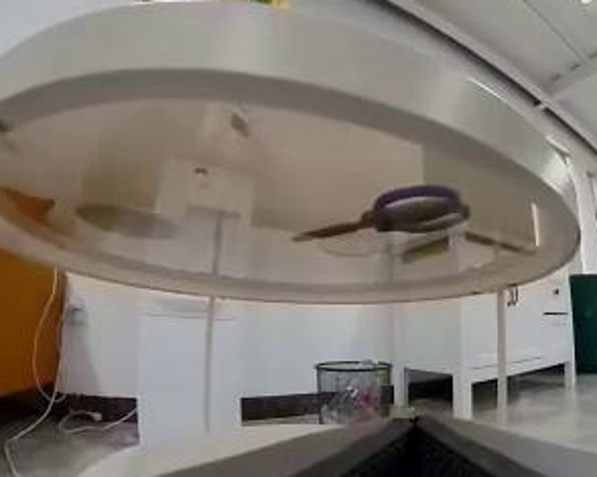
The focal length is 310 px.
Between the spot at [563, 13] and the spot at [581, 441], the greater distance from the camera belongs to the spot at [563, 13].
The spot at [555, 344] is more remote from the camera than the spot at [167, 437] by 1.0 feet.
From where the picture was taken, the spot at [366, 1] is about 6.9 feet away.
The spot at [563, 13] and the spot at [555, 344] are 9.3 feet apart.
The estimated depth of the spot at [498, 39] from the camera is 7.2 feet.
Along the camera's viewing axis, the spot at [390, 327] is 4.9 feet out.
